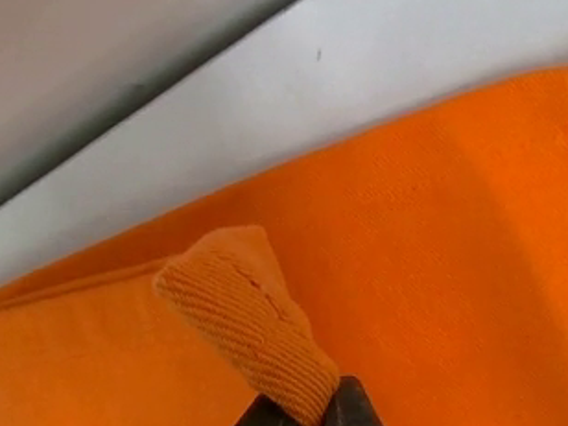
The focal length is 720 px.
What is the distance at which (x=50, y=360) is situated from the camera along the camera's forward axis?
25.0cm

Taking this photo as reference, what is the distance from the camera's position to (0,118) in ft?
0.81

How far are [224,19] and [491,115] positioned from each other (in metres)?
0.09

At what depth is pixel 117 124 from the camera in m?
0.26

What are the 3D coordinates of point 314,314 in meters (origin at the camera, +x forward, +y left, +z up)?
(0.234, -0.010, -0.033)

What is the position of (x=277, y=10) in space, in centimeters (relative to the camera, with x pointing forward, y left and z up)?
(24.2, 0.1, 6.4)

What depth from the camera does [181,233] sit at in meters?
0.24

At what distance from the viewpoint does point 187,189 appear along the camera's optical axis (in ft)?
0.81

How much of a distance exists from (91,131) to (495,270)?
0.14 metres

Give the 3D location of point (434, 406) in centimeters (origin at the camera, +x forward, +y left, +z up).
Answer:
(22.7, -4.9, -6.3)

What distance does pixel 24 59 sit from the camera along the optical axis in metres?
0.24

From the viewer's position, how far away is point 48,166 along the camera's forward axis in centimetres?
26.2

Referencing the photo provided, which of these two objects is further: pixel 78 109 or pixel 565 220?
pixel 78 109

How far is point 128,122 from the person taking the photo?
248 mm

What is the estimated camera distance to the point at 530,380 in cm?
22.1

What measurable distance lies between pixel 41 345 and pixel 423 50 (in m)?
0.16

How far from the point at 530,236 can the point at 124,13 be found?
0.14 meters

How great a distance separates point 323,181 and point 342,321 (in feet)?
0.15

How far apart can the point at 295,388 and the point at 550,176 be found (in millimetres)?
133
